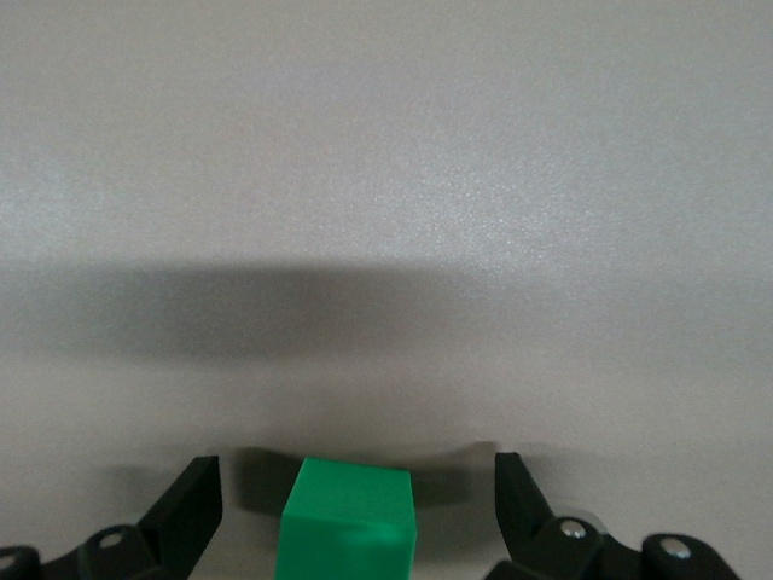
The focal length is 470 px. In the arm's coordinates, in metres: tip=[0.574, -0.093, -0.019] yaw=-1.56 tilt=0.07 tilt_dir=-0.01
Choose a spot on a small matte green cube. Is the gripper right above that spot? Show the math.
Small matte green cube: at (350, 514)
Where the gripper would land: (358, 462)
Error right in the picture ≈ 0.000 m
Error up in the picture ≈ 0.001 m
Picture right, in the arm's axes = (cos(yaw), sin(yaw)) = (cos(-1.56), sin(-1.56)) = (0.011, -1.000)
Picture up, in the arm's axes = (-sin(yaw), cos(yaw)) = (1.000, 0.011)
Move = error right × picture right + error up × picture up = 0.000 × (0.011, -1.000) + 0.001 × (1.000, 0.011) = (0.001, 0.000) m
Target = tip + move = (0.574, -0.093) + (0.001, 0.000) = (0.575, -0.093) m
Distance to move = √(0.001² + 0.000²) = 0.001 m
Lined up (within 0.02 m)? 0.001 < 0.02, so yes
